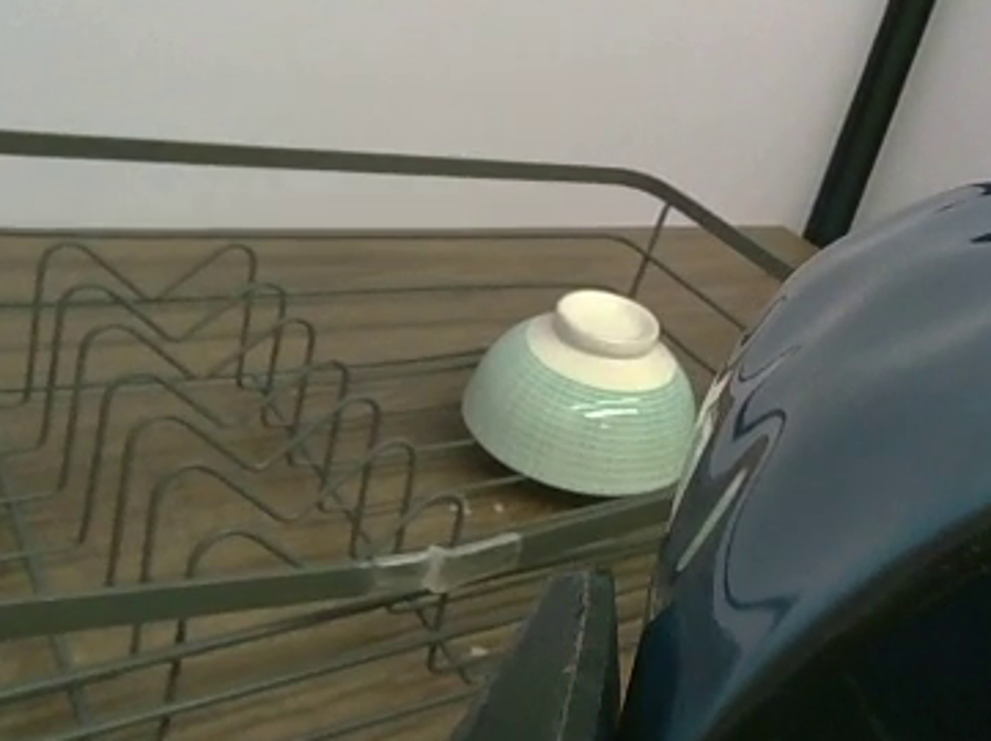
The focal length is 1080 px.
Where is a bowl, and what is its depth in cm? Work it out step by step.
Pixel: (583, 402)
Opposite edges: (555, 487), (618, 297)
Apparent size = √((618 - 555)² + (487 - 297)²) = 200 px
Physical size ≈ 9.3 cm
Depth = focal length · physical size / apparent size = 1080 · 9.3 / 200 = 50.2 cm
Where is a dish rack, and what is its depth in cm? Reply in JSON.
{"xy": [138, 509], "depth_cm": 40.5}
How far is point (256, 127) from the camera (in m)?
0.632
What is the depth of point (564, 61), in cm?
74.6
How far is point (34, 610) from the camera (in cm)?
21.3
